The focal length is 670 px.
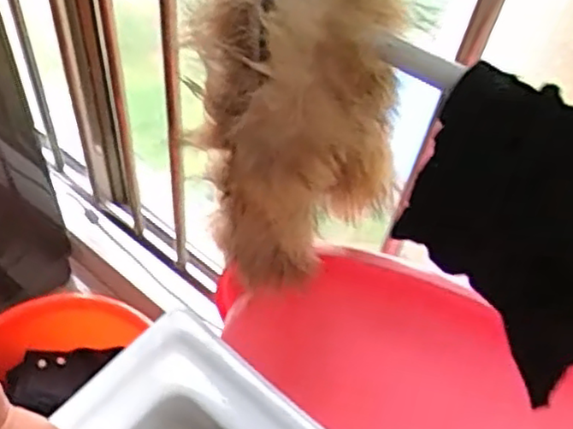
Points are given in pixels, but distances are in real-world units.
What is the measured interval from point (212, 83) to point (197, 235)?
916mm

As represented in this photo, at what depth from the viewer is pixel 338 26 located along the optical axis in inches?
15.50

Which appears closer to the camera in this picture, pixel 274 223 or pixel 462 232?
pixel 462 232

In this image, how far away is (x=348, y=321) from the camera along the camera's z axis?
1.970 ft

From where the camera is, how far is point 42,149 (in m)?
1.26

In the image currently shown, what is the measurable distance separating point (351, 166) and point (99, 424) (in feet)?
0.89

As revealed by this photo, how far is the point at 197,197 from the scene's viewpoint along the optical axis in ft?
4.42

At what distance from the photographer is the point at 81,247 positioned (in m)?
1.33

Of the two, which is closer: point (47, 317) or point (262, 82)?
point (262, 82)

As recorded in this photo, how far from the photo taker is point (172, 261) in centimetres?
118.9

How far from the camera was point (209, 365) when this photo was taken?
492 mm

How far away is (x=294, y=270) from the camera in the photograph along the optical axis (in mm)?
581

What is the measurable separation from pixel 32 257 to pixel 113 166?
43.8 centimetres

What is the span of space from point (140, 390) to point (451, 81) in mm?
305

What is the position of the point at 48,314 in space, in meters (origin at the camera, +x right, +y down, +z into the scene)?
(-0.367, 0.155, 0.997)

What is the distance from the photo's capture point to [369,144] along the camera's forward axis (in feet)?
1.59

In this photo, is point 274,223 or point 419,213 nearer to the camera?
point 419,213

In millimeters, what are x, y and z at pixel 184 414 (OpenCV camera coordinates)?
(-76, 150, 492)

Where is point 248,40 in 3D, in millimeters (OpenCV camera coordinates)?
(-24, -105, 416)

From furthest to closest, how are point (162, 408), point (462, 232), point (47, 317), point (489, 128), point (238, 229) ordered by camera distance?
1. point (47, 317)
2. point (238, 229)
3. point (162, 408)
4. point (462, 232)
5. point (489, 128)

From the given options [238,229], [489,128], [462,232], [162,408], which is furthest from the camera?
[238,229]

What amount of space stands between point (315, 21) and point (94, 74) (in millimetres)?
743

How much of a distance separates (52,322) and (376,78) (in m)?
0.75
